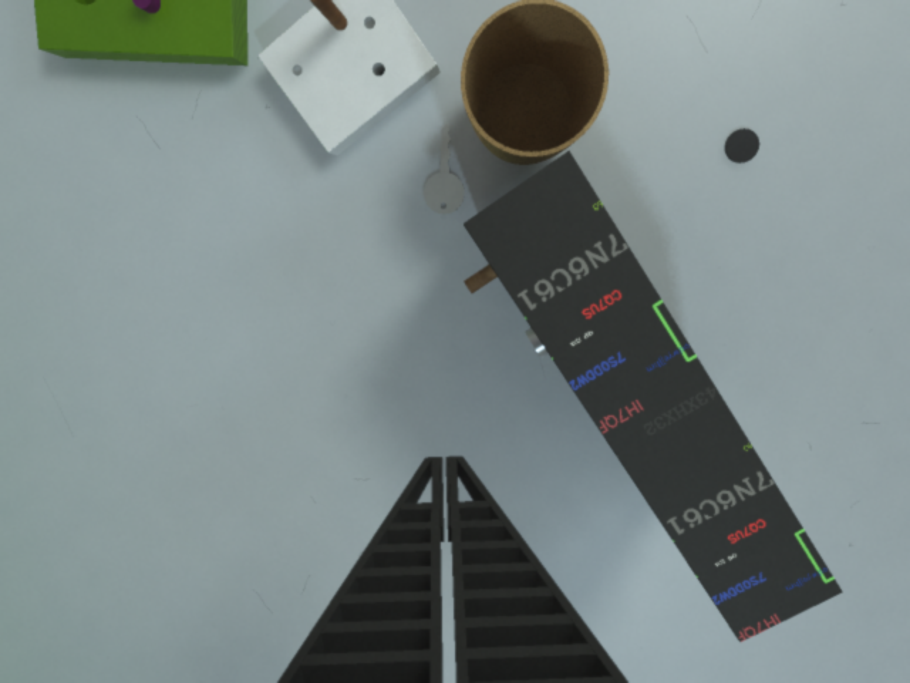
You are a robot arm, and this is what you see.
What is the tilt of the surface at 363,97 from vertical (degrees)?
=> 90°.
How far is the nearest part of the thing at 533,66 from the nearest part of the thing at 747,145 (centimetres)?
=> 9.7 centimeters.
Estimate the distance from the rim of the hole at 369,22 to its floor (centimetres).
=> 0.7 centimeters.
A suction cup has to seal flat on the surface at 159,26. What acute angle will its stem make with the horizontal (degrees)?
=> 90°.
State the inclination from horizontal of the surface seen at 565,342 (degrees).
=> 0°.
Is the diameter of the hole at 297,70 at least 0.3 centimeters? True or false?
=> True.
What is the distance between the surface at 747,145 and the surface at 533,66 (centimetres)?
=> 14.3 centimeters.
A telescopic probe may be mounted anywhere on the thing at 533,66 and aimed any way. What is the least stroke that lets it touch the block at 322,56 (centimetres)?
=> 2.8 centimeters.
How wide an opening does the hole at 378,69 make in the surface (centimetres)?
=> 0.8 centimeters.
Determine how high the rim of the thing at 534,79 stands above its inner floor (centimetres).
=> 10.5 centimeters.
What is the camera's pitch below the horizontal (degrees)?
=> 77°.
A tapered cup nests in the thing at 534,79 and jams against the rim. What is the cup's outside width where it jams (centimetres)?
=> 6.4 centimeters.
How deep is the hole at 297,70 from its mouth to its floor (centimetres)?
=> 0.4 centimeters.
